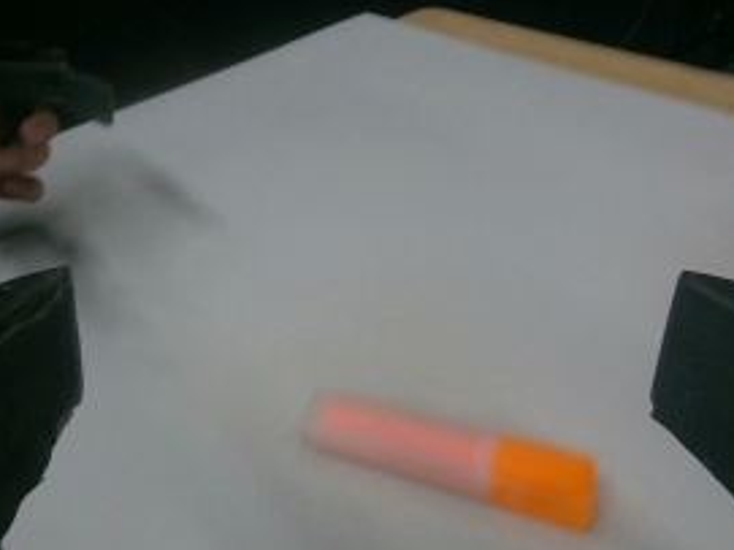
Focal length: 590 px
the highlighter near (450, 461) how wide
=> ~2.5cm
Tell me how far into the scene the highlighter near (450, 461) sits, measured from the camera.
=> ~22.4cm
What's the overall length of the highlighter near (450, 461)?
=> ~11.0cm
